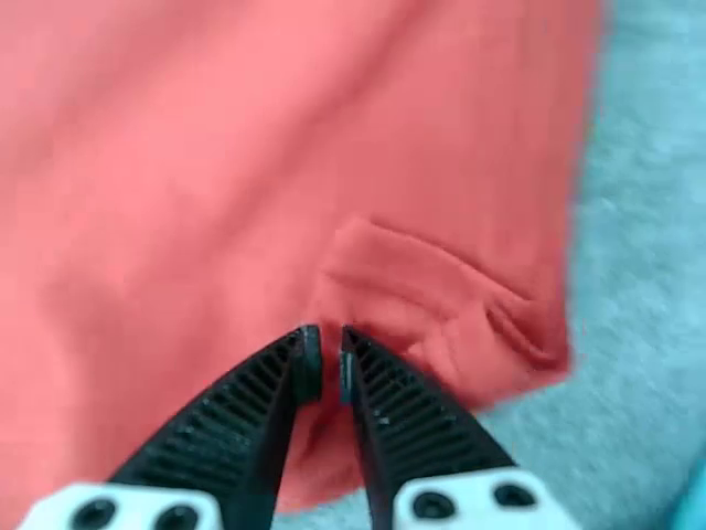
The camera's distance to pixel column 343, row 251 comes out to 5.4 inches.
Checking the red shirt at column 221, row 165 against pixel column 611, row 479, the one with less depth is the red shirt at column 221, row 165.
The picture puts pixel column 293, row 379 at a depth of 4.7 inches.
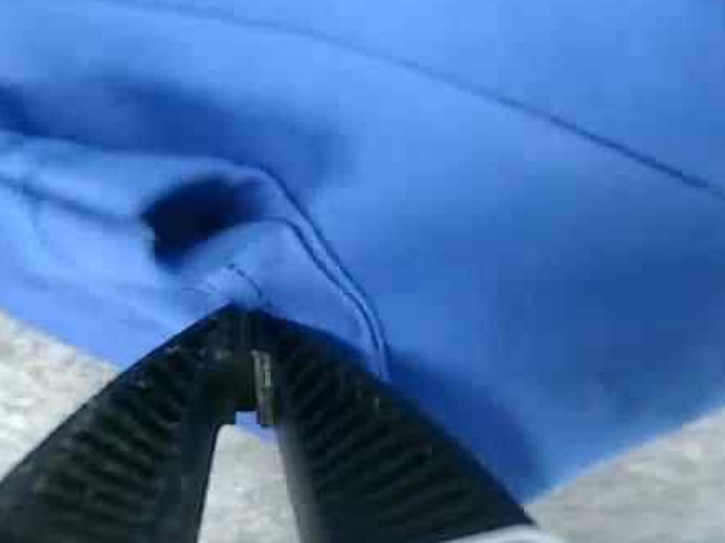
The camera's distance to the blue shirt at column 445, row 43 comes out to 3.6 inches.
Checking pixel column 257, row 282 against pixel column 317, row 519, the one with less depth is pixel column 317, row 519.
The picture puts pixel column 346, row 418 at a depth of 4.1 inches.
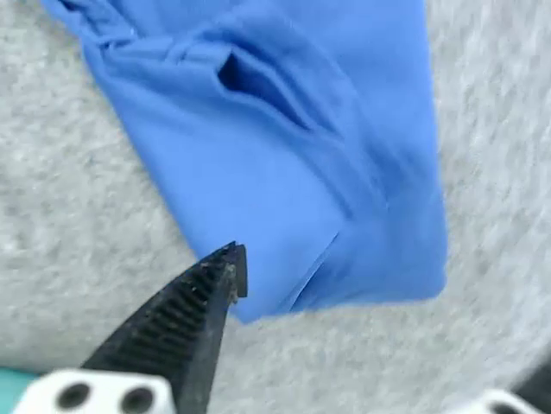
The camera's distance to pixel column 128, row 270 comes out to 8.1 inches.
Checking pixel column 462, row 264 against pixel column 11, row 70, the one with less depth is pixel column 11, row 70.
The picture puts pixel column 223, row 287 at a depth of 4.5 inches.
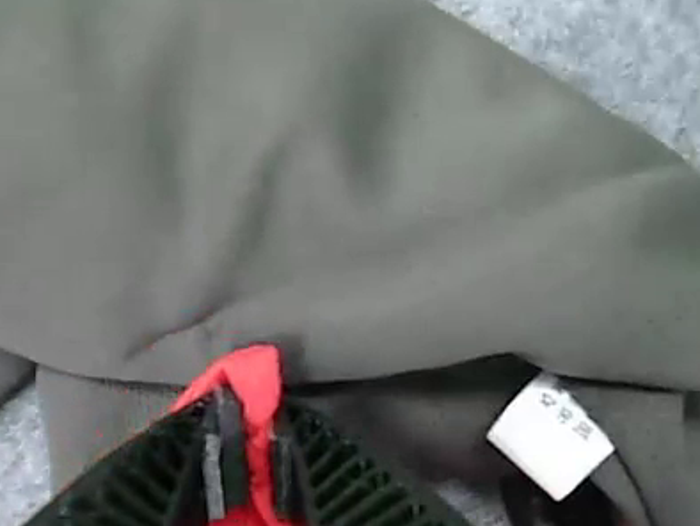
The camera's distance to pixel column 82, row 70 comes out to 5.2 inches.
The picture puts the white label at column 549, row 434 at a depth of 5.3 inches.
